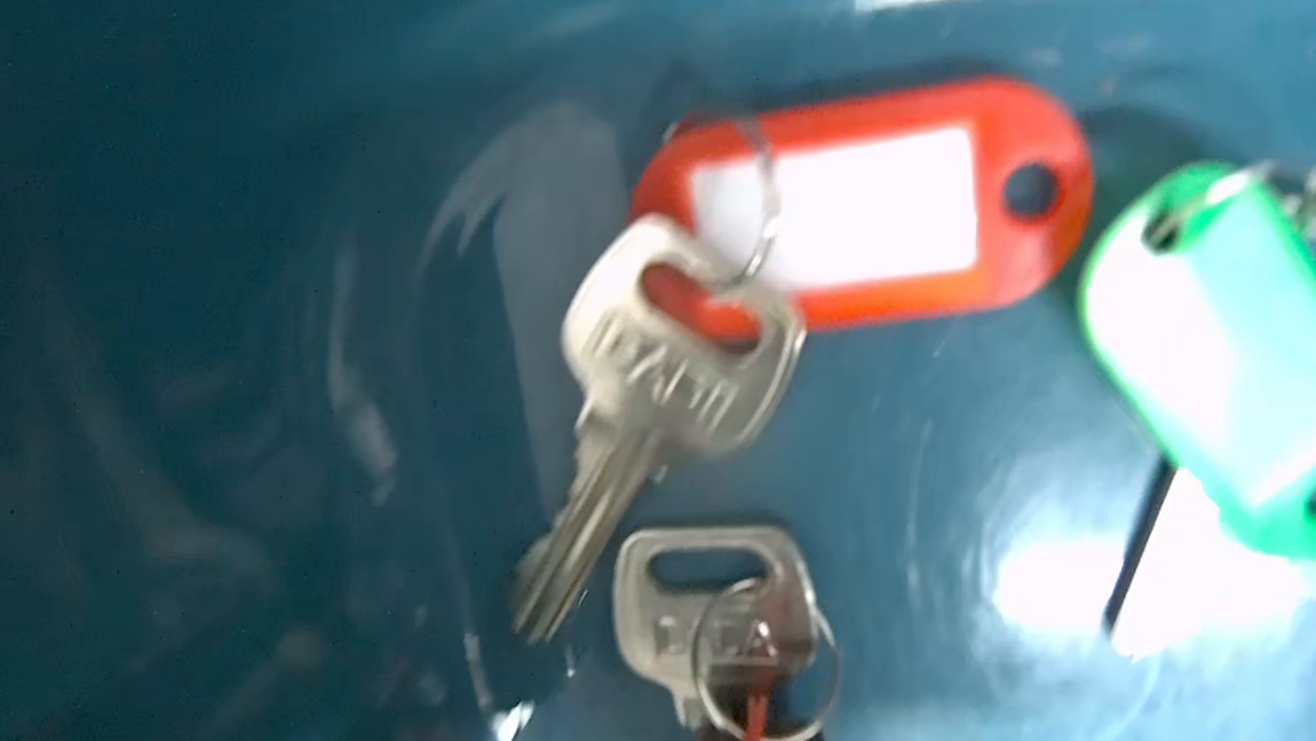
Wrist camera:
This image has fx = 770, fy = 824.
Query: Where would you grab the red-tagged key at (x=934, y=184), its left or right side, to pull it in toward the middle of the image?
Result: Left
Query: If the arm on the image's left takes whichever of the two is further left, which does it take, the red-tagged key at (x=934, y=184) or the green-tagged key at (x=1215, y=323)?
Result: The red-tagged key
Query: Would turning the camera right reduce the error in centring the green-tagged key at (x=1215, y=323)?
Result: Yes
